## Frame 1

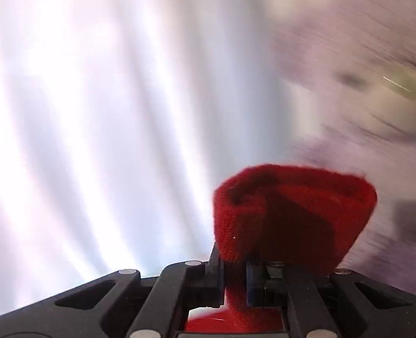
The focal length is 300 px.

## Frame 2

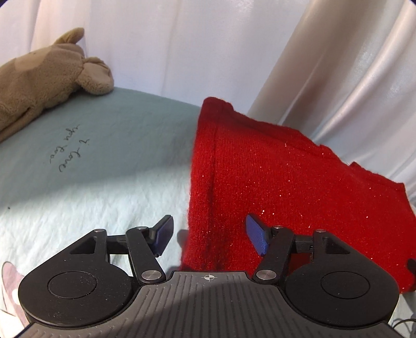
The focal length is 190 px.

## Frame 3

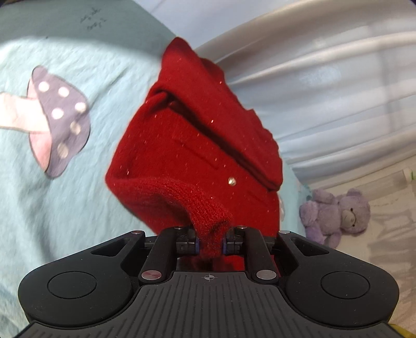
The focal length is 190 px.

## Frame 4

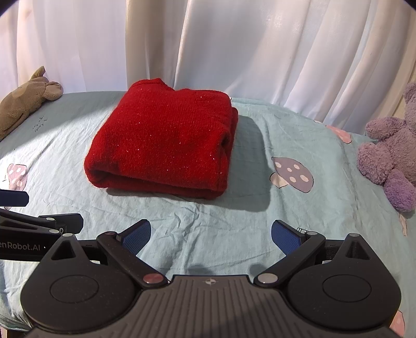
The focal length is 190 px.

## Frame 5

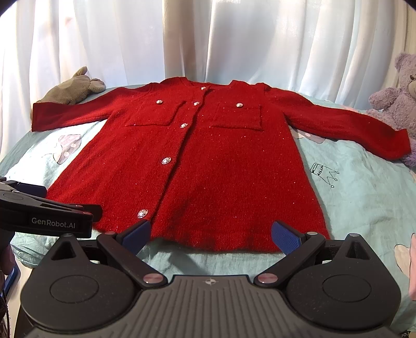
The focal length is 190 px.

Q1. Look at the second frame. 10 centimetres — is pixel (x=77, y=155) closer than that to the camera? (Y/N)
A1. N

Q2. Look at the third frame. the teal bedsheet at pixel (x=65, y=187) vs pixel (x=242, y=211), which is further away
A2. Pixel (x=242, y=211)

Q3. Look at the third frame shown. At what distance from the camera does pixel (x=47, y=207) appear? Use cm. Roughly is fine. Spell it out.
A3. Fourteen centimetres

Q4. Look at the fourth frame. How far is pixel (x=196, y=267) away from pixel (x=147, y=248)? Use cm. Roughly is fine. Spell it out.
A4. Seven centimetres

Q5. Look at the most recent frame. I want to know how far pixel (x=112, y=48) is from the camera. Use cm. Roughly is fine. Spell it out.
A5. Fifty-six centimetres

